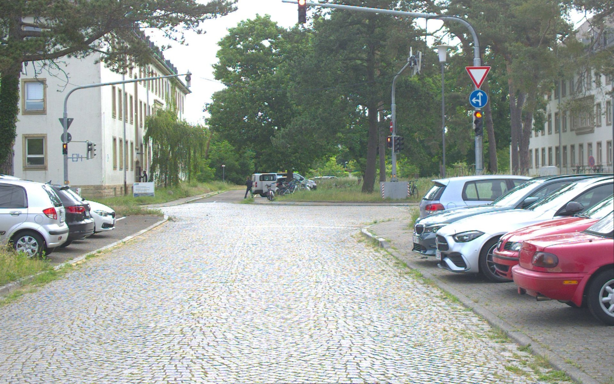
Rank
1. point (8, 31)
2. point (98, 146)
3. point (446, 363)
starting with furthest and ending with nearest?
1. point (98, 146)
2. point (8, 31)
3. point (446, 363)

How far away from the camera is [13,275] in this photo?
1588 cm

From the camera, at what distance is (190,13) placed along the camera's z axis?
1590 inches

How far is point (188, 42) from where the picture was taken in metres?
39.8

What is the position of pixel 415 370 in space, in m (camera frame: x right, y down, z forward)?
(0.89, 1.46, 8.83)

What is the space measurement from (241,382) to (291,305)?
471 centimetres

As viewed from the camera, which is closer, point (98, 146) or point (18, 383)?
point (18, 383)

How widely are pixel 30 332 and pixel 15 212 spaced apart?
30.7 feet

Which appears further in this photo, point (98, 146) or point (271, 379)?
point (98, 146)

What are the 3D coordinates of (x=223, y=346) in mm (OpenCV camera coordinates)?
(-726, 1394, 9713)

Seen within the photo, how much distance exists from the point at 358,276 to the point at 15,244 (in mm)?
5561

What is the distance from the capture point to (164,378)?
8.23m

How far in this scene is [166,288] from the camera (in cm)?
1473

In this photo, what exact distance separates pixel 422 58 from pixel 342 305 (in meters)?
39.8

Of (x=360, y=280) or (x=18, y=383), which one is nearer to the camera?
(x=18, y=383)

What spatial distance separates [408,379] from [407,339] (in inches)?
81.0

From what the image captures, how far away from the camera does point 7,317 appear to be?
12.3 meters

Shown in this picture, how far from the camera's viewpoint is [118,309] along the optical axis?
12489 mm

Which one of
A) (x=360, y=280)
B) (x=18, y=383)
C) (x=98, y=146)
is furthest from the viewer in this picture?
(x=98, y=146)

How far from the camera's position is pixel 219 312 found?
12.0 meters

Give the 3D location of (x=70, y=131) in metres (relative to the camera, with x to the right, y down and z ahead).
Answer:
(-14.70, -3.52, 68.69)

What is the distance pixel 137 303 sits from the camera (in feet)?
42.7

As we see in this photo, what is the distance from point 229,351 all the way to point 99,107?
60.7 meters
